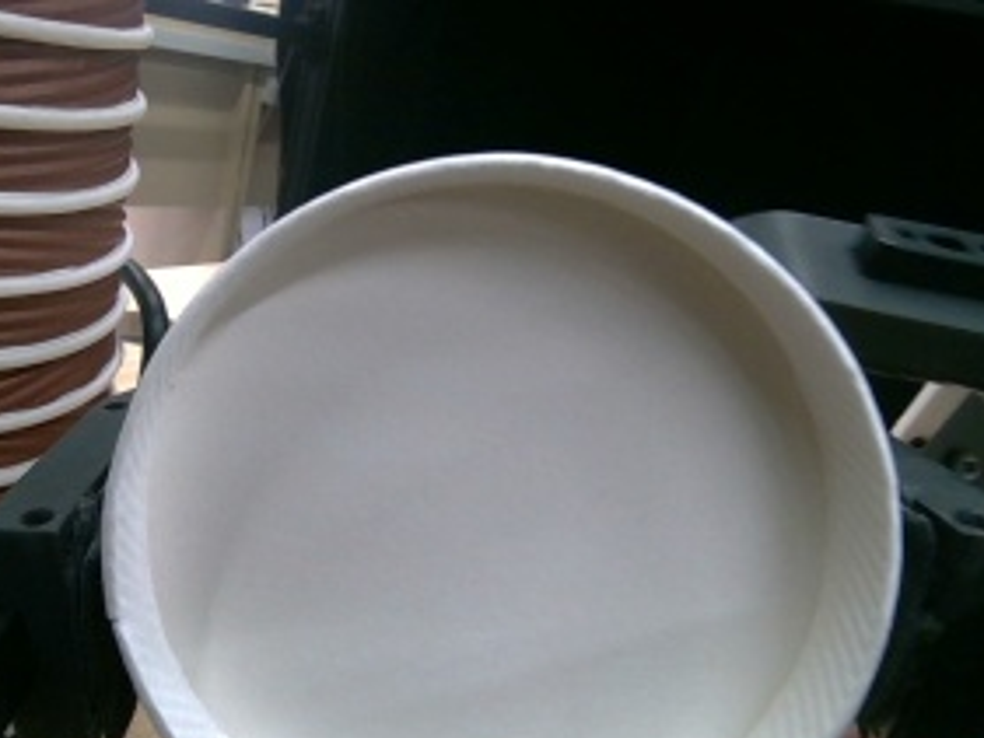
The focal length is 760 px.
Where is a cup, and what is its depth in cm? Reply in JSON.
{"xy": [499, 508], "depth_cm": 8.6}
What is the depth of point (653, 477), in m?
0.084
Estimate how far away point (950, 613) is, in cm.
7.6
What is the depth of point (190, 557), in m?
0.084
